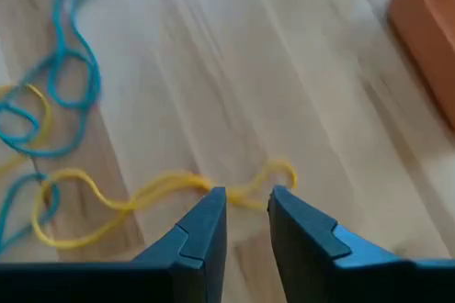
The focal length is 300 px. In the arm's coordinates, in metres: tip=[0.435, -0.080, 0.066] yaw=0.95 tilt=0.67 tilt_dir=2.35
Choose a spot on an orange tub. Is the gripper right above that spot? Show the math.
Orange tub: pixel (451, 16)
Where the gripper would land: (225, 213)
Gap right in the image ≈ 0.185 m
Gap up in the image ≈ 0.161 m
Image right, in the arm's axes = (cos(yaw), sin(yaw)) = (cos(0.95), sin(0.95)) = (0.582, 0.813)
Image up, in the arm's axes = (-sin(yaw), cos(yaw)) = (-0.813, 0.582)
Move = gap right × image right + gap up × image up = 0.185 × (0.582, 0.813) + 0.161 × (-0.813, 0.582) = (-0.023, 0.244) m
Goal = tip + move = (0.435, -0.080) + (-0.023, 0.244) = (0.412, 0.164) m
Distance to move = √((-0.023)² + 0.244²) = 0.245 m
Lined up (within 0.02 m)? 0.245 ≥ 0.02, so no
